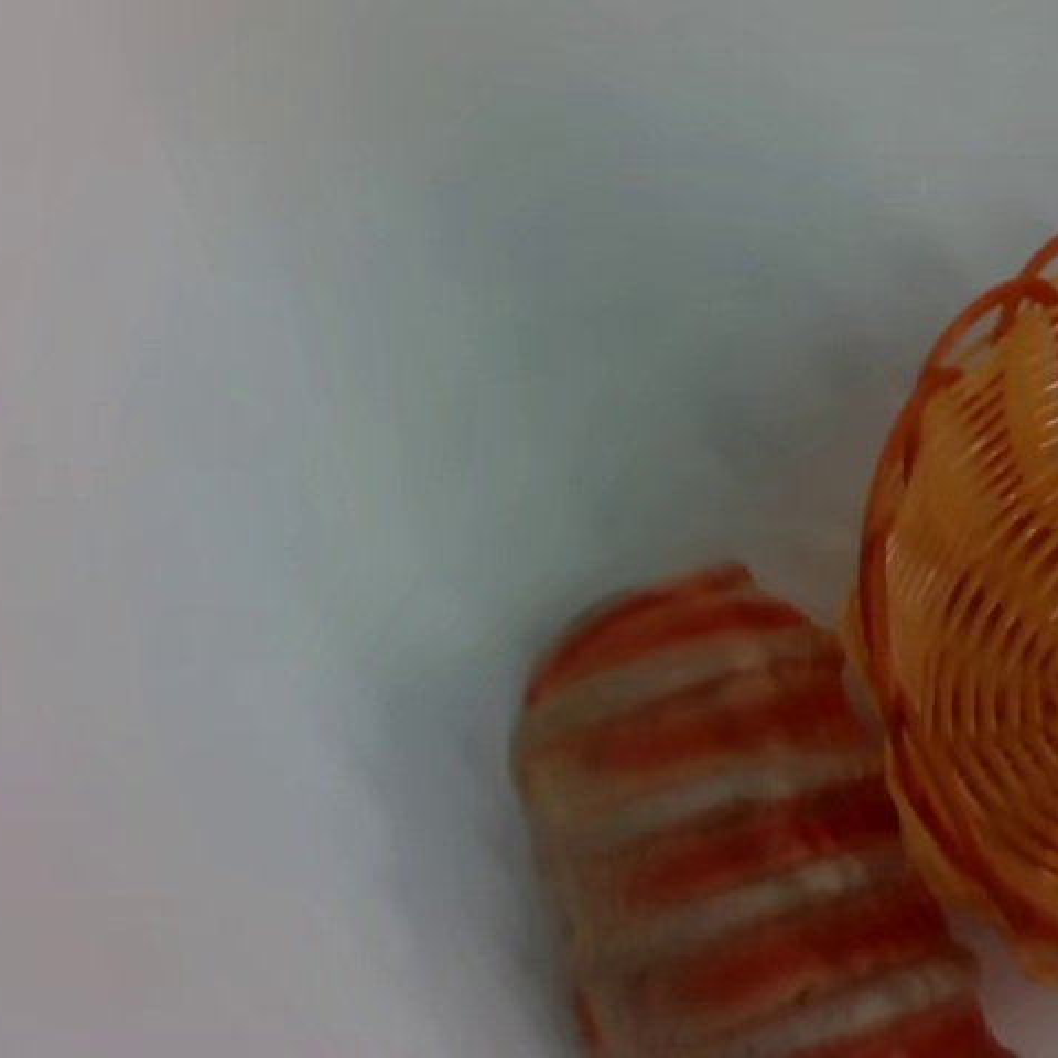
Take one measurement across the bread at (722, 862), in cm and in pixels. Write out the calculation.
Real span ≈ 5.3 cm
Endpoints: (562, 925), (888, 799)
Apparent span = √((888 − 562)² + (925 − 799)²) = 350 px
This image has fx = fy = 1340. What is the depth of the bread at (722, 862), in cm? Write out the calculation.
Distance from the camera = focal length × real span / apparent span = 1340 × 5.3 / 350 = 20.3 cm
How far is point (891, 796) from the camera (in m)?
0.207
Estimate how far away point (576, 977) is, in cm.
20.3
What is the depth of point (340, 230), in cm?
26.5
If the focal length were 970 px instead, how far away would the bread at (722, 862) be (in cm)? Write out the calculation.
Distance from the camera = focal length × real span / apparent span = 970 × 5.3 / 350 = 14.7 cm
